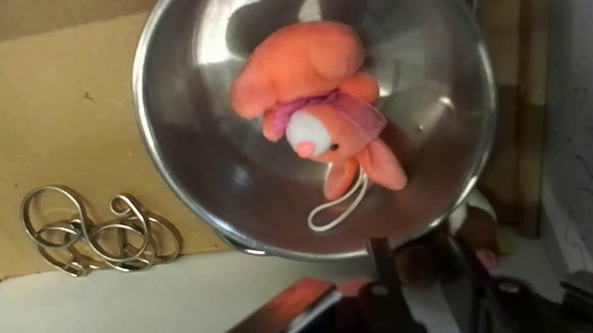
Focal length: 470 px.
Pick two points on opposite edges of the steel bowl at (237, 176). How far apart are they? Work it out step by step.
True size ≈ 12.8 cm
Edges: (140, 123), (494, 123)
Size in pixels = 494 − 140 = 354 px
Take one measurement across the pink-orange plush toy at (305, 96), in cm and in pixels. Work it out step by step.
True size ≈ 7.3 cm
Edges: (283, 27), (337, 197)
Size in pixels = √((337 − 283)² + (197 − 27)²) = 178 px
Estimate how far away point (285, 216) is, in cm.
20.7
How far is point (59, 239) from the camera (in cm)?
27.3
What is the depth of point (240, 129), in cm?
20.5
